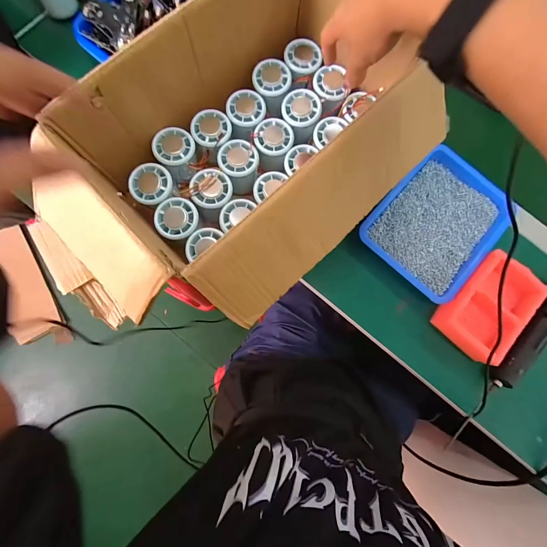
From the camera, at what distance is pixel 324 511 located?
24.2 cm

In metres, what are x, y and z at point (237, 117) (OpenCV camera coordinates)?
(-0.053, -0.226, 0.394)

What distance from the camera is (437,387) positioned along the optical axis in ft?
1.38

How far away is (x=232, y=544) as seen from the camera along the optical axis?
211 millimetres

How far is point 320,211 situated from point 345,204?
35 millimetres

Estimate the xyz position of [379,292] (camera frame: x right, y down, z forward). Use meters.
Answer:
(0.171, 0.031, 0.438)

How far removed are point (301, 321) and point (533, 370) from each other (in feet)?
1.44

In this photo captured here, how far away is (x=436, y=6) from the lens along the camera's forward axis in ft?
0.54

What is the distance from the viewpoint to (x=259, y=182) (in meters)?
0.38

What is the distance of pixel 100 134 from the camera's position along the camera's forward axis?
1.056ft

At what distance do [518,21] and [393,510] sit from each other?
15.11 inches

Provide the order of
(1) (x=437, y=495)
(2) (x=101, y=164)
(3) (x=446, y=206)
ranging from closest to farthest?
(2) (x=101, y=164) < (3) (x=446, y=206) < (1) (x=437, y=495)

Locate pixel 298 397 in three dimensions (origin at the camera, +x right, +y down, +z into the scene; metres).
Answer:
(0.039, 0.193, 0.425)

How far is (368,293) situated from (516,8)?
348mm

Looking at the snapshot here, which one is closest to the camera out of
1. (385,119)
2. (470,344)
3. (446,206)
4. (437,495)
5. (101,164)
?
(385,119)

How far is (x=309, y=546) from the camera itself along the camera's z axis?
22.3cm

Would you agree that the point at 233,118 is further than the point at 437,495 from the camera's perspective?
No

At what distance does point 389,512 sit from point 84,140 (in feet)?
1.67

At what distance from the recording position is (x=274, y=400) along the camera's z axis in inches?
16.29

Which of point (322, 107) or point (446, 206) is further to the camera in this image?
point (446, 206)

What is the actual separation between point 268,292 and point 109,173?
276 millimetres

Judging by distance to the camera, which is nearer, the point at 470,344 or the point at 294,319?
the point at 470,344

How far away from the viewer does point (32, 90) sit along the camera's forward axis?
5.22 inches
